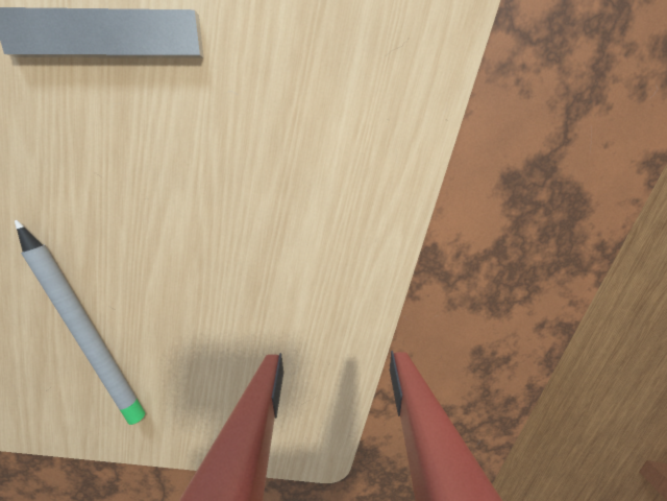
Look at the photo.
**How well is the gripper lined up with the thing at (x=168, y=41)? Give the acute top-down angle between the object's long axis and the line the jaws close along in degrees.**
0°

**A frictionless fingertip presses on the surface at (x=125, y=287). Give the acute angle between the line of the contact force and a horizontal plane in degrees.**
90°

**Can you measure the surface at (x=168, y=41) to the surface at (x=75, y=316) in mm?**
146 millimeters

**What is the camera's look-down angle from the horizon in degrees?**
71°

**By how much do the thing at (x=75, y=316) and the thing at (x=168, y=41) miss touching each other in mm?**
73 millimeters

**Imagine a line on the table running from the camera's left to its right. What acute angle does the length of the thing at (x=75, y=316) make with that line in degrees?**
74°

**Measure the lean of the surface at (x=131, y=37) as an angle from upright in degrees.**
90°

